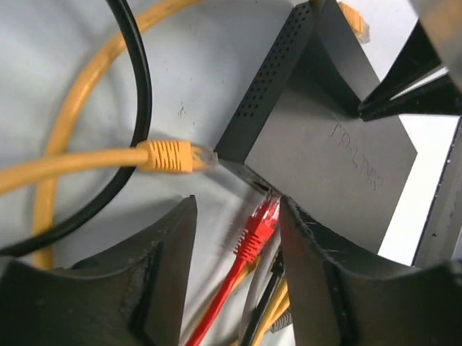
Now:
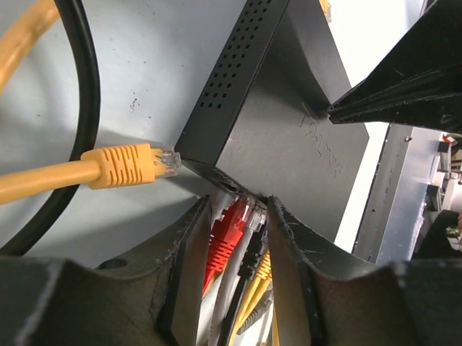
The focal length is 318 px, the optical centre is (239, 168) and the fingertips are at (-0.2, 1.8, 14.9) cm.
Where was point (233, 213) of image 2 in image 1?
[265, 211]
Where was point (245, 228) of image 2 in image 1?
[276, 226]
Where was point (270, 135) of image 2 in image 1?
[299, 140]
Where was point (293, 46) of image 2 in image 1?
[323, 63]
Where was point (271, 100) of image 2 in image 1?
[301, 110]
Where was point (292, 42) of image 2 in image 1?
[322, 60]
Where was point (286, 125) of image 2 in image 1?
[315, 133]
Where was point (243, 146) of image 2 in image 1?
[270, 148]
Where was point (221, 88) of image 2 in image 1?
[254, 100]
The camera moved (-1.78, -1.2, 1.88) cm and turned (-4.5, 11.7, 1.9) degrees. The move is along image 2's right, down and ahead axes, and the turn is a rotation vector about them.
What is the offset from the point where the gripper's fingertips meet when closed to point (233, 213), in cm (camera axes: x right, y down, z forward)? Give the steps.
Match in image 1: (265, 211)
Lens distortion: small
Corrected for the turn = (265, 211) rotated by (4.5, -11.7, -1.9) degrees = (201, 186)
Parallax in x = 201 - 233 = -32 px
Pixels from centre = 201 - 239 = -38 px
Depth = (focal length * move right - pixels from centre * move ahead) / parallax = (318 * (-1.78) - (-38) * 1.88) / (-32) = (-566.04 - (-71.44)) / (-32) = -494.6 / (-32) = 15.5 cm
Right of the camera = (x - centre x) * depth / focal length = (233 - 239) * 15.5 / 318 = -0.3 cm
Down from the camera = (y - centre y) * depth / focal length = (213 - 168) * 15.5 / 318 = 2.2 cm
Offset = (right, down, depth) - fingertips = (-0.3, 2.2, 15.5) - (-0.2, 1.8, 14.9) = (-0.1, 0.4, 0.6) cm
Is that point where the fingertips would close? yes
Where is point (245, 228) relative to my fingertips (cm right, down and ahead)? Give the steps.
Match in image 1: (276, 226)
Lens distortion: small
Corrected for the turn = (276, 226) rotated by (4.5, -11.7, -1.9) degrees = (212, 200)
Parallax in x = 212 - 245 = -33 px
Pixels from centre = 212 - 239 = -27 px
Depth = (focal length * move right - pixels from centre * move ahead) / parallax = (318 * (-1.78) - (-27) * 1.88) / (-33) = (-566.04 - (-50.76)) / (-33) = -515.28 / (-33) = 15.6 cm
Right of the camera = (x - centre x) * depth / focal length = (245 - 239) * 15.6 / 318 = 0.3 cm
Down from the camera = (y - centre y) * depth / focal length = (228 - 168) * 15.6 / 318 = 2.9 cm
Offset = (right, down, depth) - fingertips = (0.3, 2.9, 15.6) - (-0.2, 1.8, 14.9) = (0.5, 1.1, 0.7) cm
Is that point where the fingertips would close? maybe
